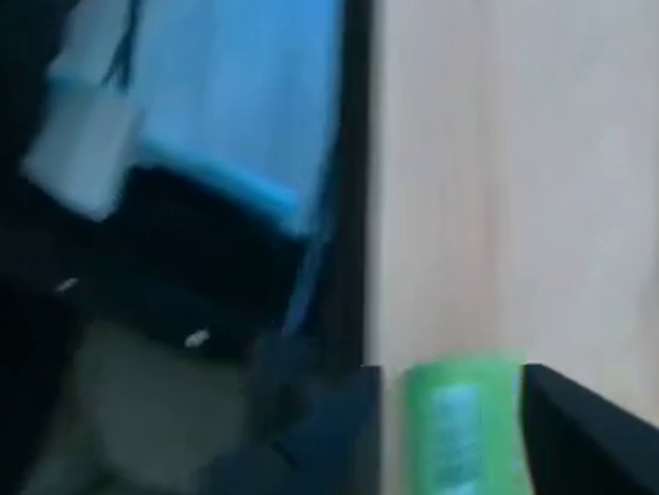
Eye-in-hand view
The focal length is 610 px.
* **range to the small bright green plastic tube at (457, 490):** 16.6 cm
* **the point at (614, 478) depth (from camera):** 6.5 cm
* **the point at (44, 418) depth from viewpoint:** 55.7 cm
* **front-most of the point at (654, 250), the point at (605, 475):** The point at (605, 475)
